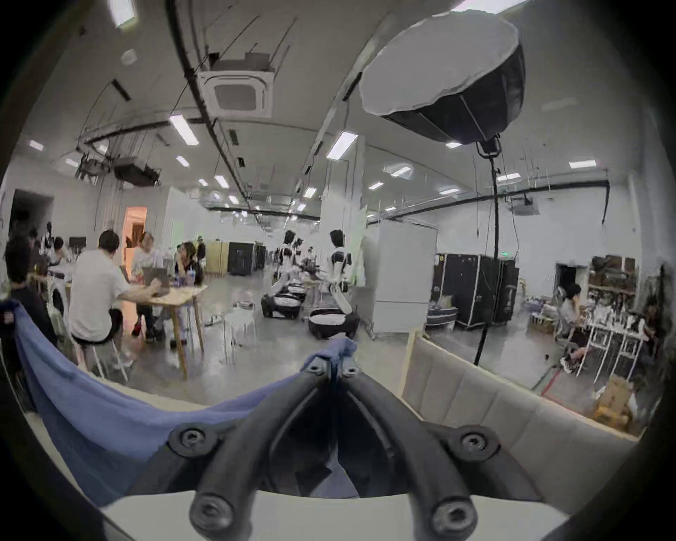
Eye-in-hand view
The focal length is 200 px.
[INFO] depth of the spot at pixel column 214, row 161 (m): 5.22
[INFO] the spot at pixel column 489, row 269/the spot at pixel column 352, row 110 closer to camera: spot at pixel column 489, row 269
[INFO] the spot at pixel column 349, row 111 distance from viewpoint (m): 4.02
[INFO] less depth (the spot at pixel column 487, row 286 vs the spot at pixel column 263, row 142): spot at pixel column 487, row 286
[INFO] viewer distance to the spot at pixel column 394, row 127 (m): 4.44
